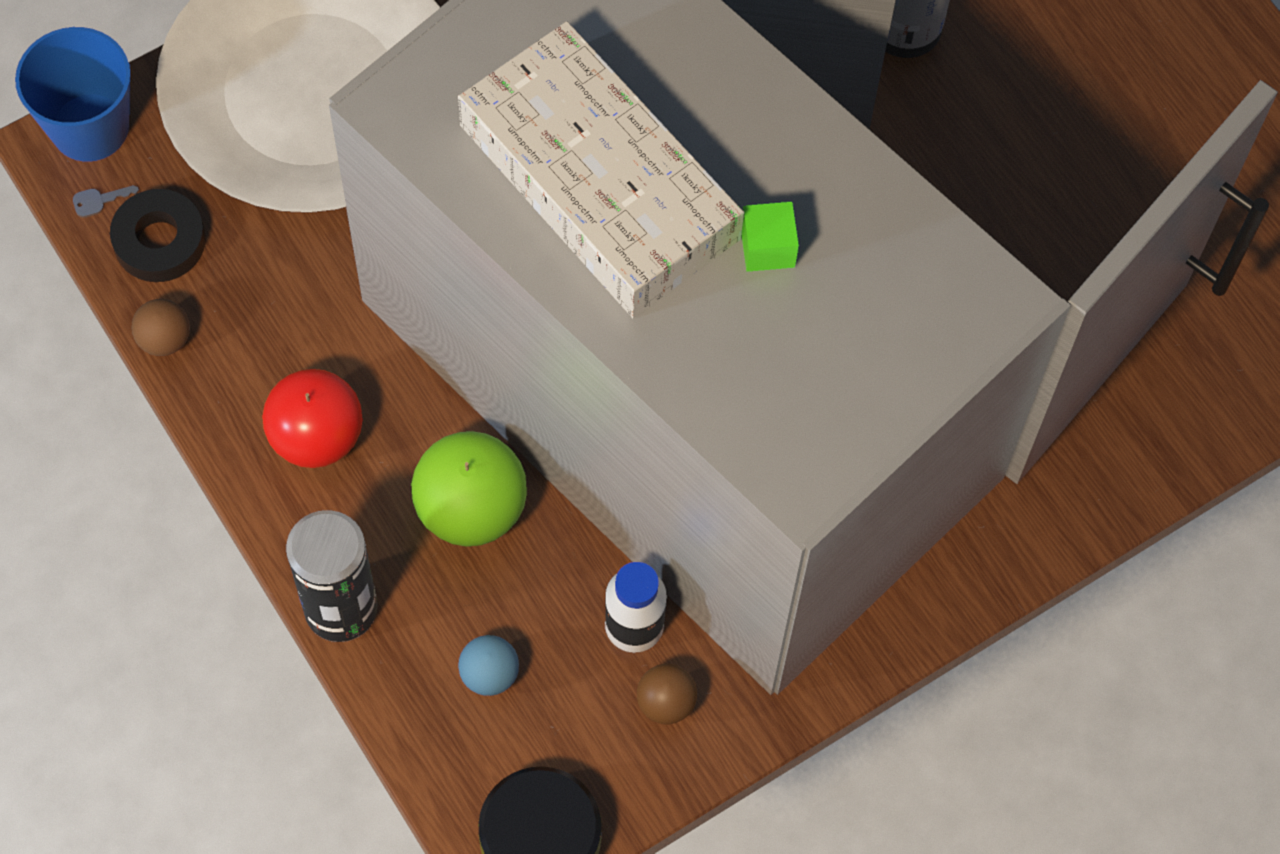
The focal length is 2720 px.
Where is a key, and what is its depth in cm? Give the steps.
Pixel: (97, 200)
Opposite edges: (75, 206), (138, 190)
Size in pixels = sqrt((138 - 75)**2 + (206 - 190)**2) = 65 px
True size ~ 4.9 cm
Depth = focal length * true size / size in pixels = 2720 * 4.9 / 65 = 205.0 cm
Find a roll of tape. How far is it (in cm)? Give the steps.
Pixel: (148, 214)
Opposite edges: (143, 191), (172, 279)
Size in pixels = sqrt((172 - 143)**2 + (279 - 191)**2) = 93 px
True size ~ 7.4 cm
Depth = focal length * true size / size in pixels = 2720 * 7.4 / 93 = 216.4 cm
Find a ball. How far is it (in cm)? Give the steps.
Pixel: (160, 327)
Opposite edges: (131, 327), (189, 327)
Size in pixels = 189 - 131 = 58 px
True size ~ 4.2 cm
Depth = focal length * true size / size in pixels = 2720 * 4.2 / 58 = 197.0 cm
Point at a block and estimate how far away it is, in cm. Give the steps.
Pixel: (769, 236)
Opposite edges: (766, 204), (772, 269)
Size in pixels = sqrt((772 - 766)**2 + (269 - 204)**2) = 65 px
True size ~ 4.2 cm
Depth = focal length * true size / size in pixels = 2720 * 4.2 / 65 = 175.8 cm
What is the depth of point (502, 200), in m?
1.759
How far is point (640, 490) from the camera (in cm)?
184.4
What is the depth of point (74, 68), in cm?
209.1
